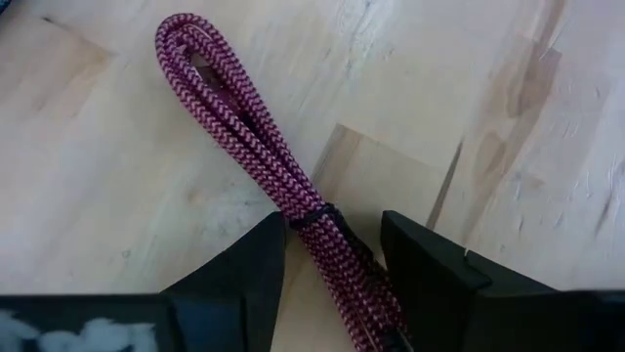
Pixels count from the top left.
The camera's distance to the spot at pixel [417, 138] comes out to 9.4 centimeters.
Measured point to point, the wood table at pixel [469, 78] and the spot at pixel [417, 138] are 2.6 centimeters apart.
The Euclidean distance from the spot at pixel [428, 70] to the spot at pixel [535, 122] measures 3.6 centimeters.
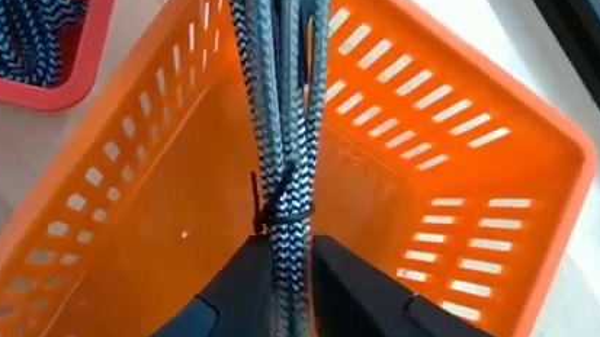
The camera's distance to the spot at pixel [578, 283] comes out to 19.2 centimeters.
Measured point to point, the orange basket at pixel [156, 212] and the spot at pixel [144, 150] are 2.2 centimeters apart.
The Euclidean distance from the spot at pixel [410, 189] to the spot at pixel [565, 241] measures 5.7 centimeters.
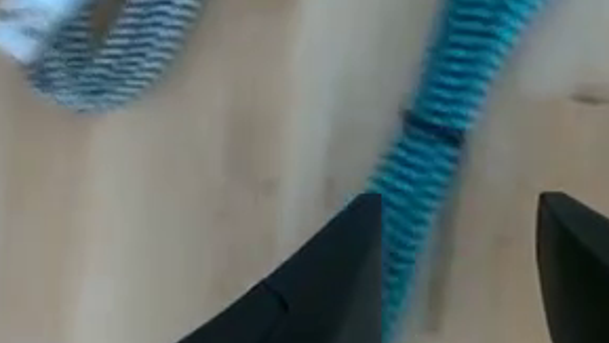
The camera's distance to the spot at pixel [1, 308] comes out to 16.1 centimeters.
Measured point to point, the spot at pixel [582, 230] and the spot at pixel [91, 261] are 10.3 centimeters apart.
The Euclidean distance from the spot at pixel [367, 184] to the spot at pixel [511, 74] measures 3.4 centimeters.
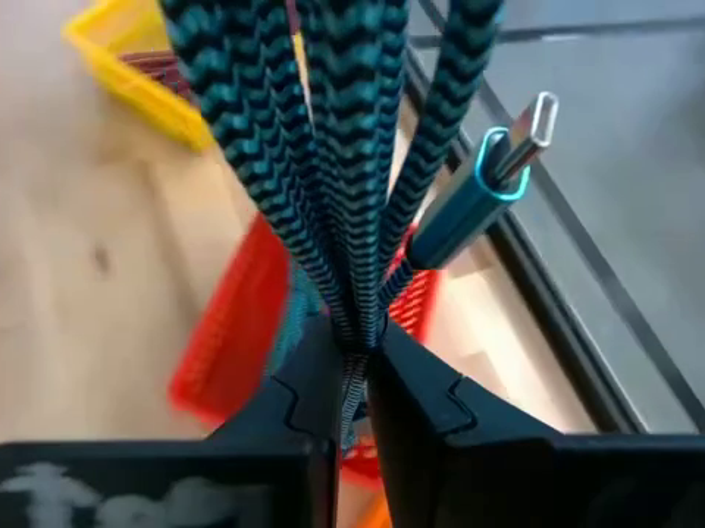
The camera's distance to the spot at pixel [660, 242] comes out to 172.6 centimeters.
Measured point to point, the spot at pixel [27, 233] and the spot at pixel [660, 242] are 192.2 centimeters apart.
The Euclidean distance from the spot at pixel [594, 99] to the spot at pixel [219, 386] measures 214.8 centimeters.
